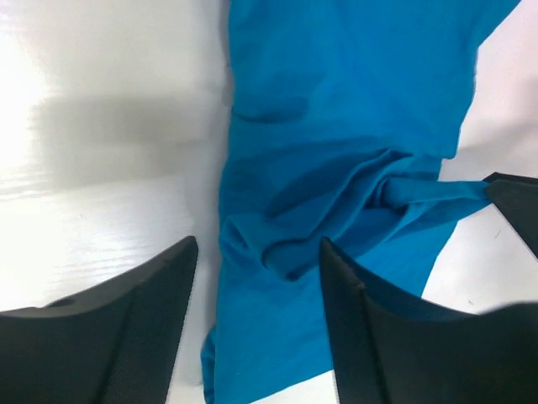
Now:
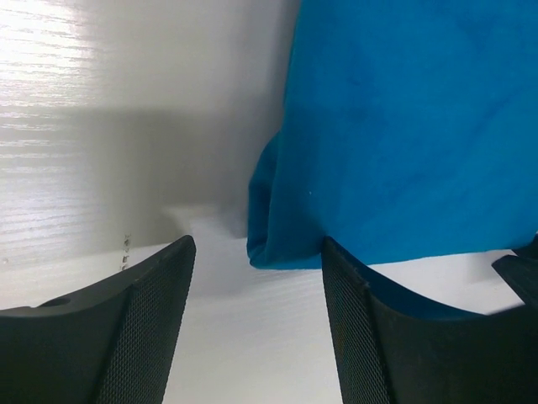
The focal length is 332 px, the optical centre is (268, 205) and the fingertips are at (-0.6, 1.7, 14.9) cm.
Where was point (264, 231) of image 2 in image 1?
[212, 387]
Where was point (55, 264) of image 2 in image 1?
out of view
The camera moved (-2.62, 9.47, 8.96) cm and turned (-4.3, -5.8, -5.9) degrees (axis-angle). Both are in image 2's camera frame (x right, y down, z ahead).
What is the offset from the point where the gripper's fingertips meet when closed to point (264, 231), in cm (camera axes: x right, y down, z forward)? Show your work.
Same point in image 1: (212, 387)
Lens distortion: small
With the camera's turn undone = (212, 387) rotated by (4.3, 5.8, 5.9) degrees = (231, 349)
Parallax in y = 349 - 231 = 118 px
Pixels from centre = 349 - 205 = 144 px
Depth = (focal length · move down - pixels from centre · move ahead) / parallax = (332 · 9.47 - 144 · 8.96) / 118 = (3144.04 - 1290.24) / 118 = 1853.8 / 118 = 15.7 cm
Right of the camera = (x - centre x) · depth / focal length = (264 - 268) · 15.7 / 332 = -0.2 cm
Down from the camera = (y - centre y) · depth / focal length = (231 - 205) · 15.7 / 332 = 1.2 cm
From the fingertips = (right, down, depth) - fingertips = (-0.2, 1.2, 15.7) - (-0.6, 1.7, 14.9) = (0.4, -0.5, 0.8) cm
Would the fingertips close on that exact spot? maybe
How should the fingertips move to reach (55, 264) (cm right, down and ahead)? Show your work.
Same point in image 1: out of view, so can't triangulate
Depth ≈ 13.8 cm
Right of the camera ≈ -9.0 cm
Down from the camera ≈ 2.5 cm
From the fingertips = (right, down, depth) - fingertips = (-9.0, 2.5, 13.8) - (-0.6, 1.7, 14.9) = (-8.4, 0.8, -1.1) cm
Would the fingertips close on that exact spot? no
